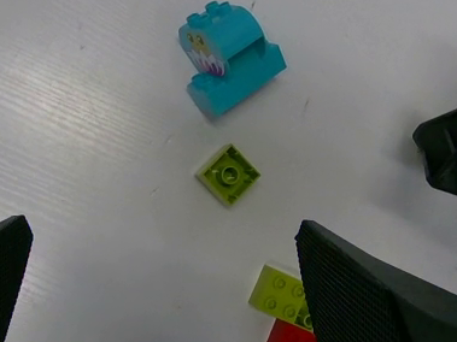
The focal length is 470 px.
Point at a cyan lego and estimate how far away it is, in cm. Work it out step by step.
Location: (232, 53)
Endpoints: (194, 13), (250, 94)
Size in the image = √((250 - 194)² + (94 - 13)²) = 98 px
Actual size ≈ 6.6 cm
Depth = focal length · actual size / size in the image = 470 · 6.6 / 98 = 31.7 cm
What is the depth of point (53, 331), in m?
0.330
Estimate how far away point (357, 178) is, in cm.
37.4
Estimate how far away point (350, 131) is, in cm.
37.4
